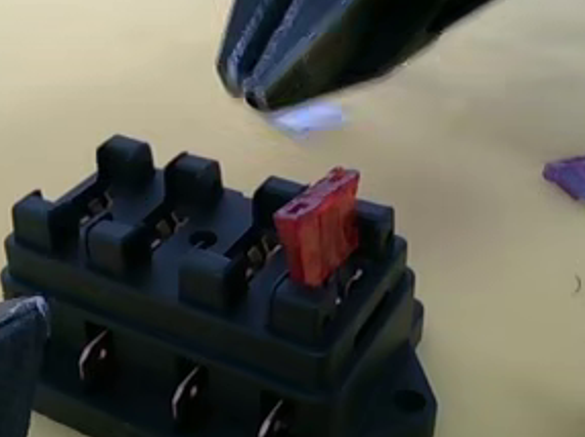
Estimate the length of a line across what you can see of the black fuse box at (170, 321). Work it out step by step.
Physical size ≈ 8.0 cm
Endpoints: (2, 276), (430, 391)
Size in the image = √((430 - 2)² + (391 - 276)²) = 443 px
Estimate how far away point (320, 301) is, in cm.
11.9
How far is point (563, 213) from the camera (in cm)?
19.4
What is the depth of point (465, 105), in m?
0.24
